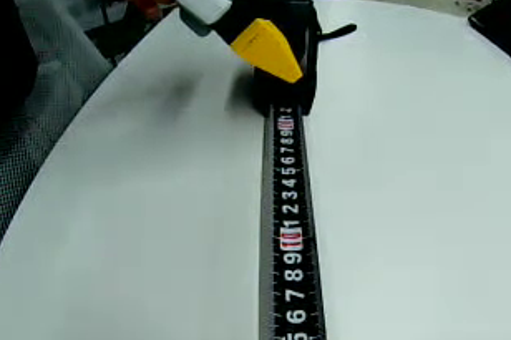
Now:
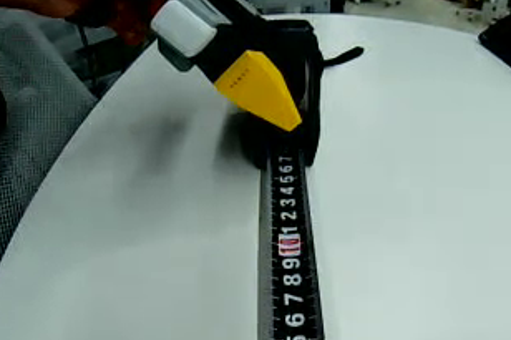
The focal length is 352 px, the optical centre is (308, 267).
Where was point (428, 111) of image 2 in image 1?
[416, 78]
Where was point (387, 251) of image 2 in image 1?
[376, 178]
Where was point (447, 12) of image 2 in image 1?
[446, 2]
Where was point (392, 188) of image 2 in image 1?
[381, 133]
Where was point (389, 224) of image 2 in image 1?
[378, 159]
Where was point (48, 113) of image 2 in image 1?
[70, 78]
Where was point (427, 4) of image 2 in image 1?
out of view
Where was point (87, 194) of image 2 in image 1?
[110, 140]
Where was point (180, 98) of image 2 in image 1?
[192, 65]
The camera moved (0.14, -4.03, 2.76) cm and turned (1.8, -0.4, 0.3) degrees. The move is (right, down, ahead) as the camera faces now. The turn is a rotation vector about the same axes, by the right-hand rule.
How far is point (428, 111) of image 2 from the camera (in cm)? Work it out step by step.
In image 1: (416, 78)
Lens distortion: too large to triangulate
Depth by eye ≈ 27.7 cm
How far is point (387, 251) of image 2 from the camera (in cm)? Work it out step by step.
In image 1: (376, 178)
Lens distortion: small
Without the rotation = (376, 178) rotated by (-1.8, 0.4, -0.3) degrees = (378, 189)
Disparity in y = 189 − 251 = -62 px
Pixels from centre = 189 − 267 = -78 px
Depth = (focal length × move down − pixels from centre × move ahead) ÷ disparity = (352 × (-4.03) − (-78) × 2.76) ÷ (-62) = (-1418.56 − (-215.28)) ÷ (-62) = -1203.28 ÷ (-62) = 19.4 cm
